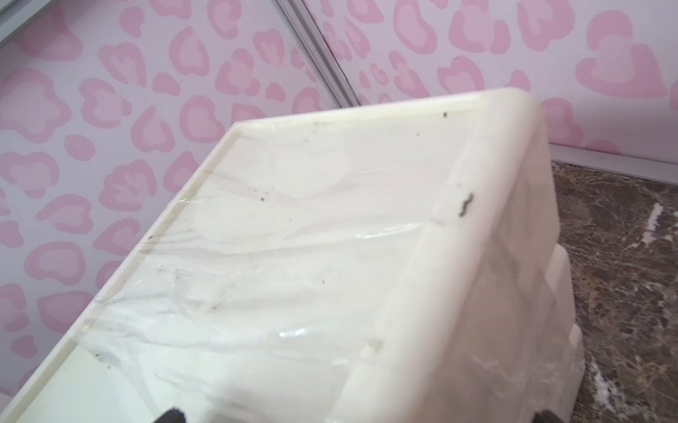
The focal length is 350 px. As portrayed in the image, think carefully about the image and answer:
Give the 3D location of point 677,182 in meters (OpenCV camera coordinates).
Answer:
(0.286, -0.022, 0.279)

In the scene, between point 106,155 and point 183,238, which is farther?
point 106,155

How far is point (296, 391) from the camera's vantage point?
88 mm

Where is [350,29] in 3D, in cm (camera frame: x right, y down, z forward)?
(2.0, -25.8, 54.5)

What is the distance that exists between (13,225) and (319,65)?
1.705ft

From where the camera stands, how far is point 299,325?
0.330 feet

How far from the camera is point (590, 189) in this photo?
12.38 inches

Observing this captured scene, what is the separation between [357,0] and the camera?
489 mm

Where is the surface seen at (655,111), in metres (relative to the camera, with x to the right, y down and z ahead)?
(0.274, -0.080, 0.289)

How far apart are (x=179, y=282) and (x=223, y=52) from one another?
0.52 meters

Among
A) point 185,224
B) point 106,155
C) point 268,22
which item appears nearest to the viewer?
point 185,224

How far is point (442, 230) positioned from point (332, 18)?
55.6 cm

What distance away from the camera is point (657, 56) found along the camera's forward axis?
0.865ft

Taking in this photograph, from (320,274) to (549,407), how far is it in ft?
0.40

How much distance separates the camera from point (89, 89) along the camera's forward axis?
0.52 meters

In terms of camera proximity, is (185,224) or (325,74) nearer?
(185,224)

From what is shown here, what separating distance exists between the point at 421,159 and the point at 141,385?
125 millimetres

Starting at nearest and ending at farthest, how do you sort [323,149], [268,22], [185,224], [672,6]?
[323,149], [185,224], [672,6], [268,22]

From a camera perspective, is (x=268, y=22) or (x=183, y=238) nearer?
(x=183, y=238)

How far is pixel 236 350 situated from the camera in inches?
4.28

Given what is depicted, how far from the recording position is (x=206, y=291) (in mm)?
138

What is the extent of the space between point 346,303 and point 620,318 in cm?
25.4

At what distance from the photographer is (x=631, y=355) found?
8.77 inches
